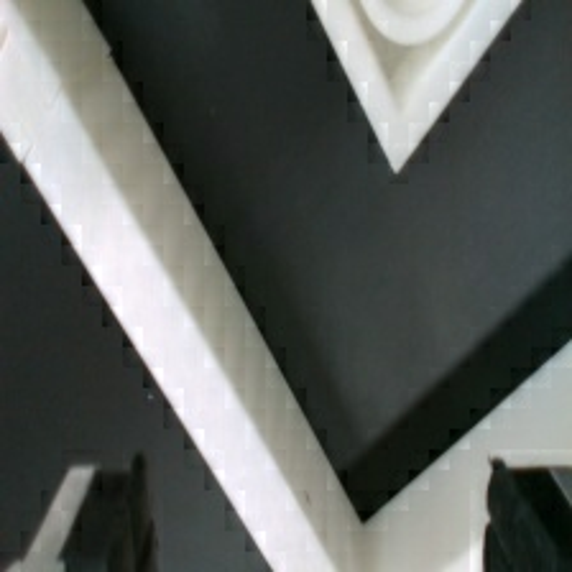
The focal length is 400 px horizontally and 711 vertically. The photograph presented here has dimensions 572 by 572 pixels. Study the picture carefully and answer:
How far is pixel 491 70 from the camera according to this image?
0.430ft

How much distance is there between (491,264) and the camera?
14.8 cm

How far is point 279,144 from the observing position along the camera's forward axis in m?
0.14

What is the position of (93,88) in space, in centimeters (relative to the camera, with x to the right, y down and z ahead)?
(-6.2, -3.4, 12.7)

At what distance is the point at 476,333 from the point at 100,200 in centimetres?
13.6

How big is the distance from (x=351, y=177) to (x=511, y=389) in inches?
3.20

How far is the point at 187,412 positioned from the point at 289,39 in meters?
0.08

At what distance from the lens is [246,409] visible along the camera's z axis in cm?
14.2

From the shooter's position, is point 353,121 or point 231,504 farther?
point 231,504

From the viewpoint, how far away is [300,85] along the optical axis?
13.8cm

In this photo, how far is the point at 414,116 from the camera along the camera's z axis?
10.6cm

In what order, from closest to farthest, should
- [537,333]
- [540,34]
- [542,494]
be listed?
[542,494], [540,34], [537,333]

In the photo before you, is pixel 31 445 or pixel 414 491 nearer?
pixel 414 491

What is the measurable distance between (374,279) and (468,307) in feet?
0.12

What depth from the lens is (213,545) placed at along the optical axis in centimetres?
20.0

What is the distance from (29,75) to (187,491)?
0.396ft

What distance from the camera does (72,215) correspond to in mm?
125

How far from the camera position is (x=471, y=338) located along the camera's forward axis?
156 mm

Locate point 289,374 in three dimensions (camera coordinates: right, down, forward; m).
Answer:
(0.000, 0.022, 0.169)

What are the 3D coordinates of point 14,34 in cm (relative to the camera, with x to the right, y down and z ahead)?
(-7.7, -3.9, 11.2)

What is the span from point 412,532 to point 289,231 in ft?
0.28

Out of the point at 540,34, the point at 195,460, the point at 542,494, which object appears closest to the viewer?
the point at 542,494

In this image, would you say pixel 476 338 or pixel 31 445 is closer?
pixel 476 338
